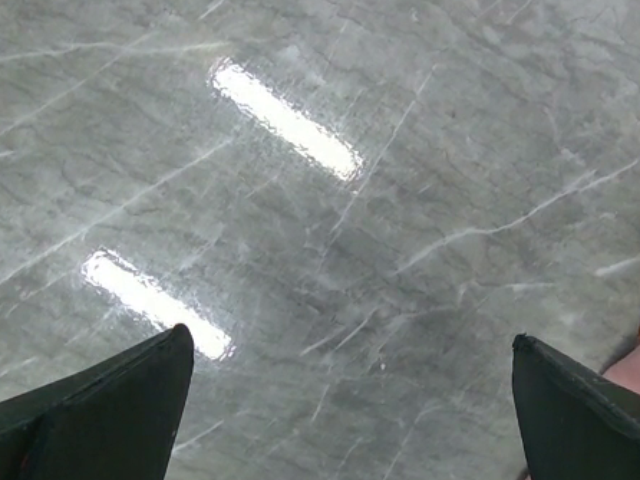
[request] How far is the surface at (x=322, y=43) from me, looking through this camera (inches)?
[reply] 9.9
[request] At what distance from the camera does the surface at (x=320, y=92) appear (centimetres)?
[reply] 25.4
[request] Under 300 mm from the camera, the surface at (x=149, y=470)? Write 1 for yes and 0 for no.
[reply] 1
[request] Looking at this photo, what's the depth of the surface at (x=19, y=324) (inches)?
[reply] 10.2
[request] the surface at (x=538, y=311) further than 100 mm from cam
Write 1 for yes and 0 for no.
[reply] 1
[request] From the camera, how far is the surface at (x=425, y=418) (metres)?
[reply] 0.268
